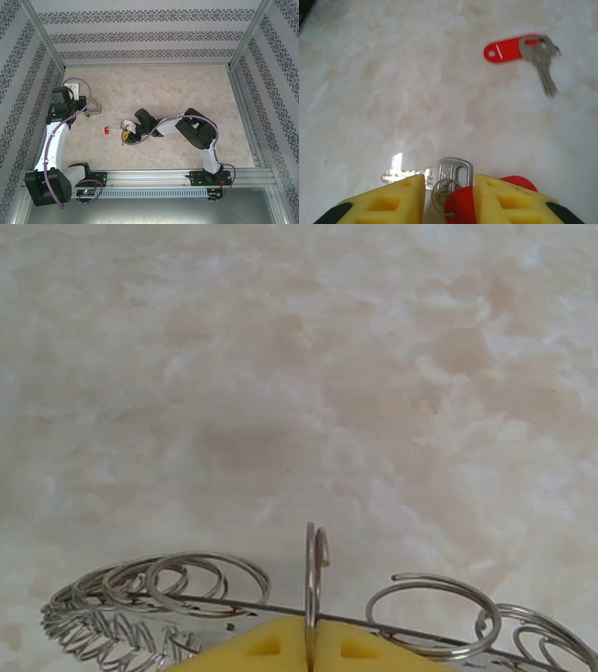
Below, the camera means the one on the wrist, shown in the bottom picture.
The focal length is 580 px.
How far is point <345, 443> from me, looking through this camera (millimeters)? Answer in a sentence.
In this image, the depth of point <345, 443> is roughly 334 mm.
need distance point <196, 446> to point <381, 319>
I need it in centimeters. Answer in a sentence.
Point <196, 446> and point <381, 319> are 14.4 cm apart.
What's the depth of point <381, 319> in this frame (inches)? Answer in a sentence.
From the viewpoint of this photo, point <381, 319> is 14.7 in away.
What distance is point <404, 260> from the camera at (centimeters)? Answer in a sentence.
In this image, the depth of point <404, 260> is roughly 39.5 cm.
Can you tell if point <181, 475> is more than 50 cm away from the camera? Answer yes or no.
No.
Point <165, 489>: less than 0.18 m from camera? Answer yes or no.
No.
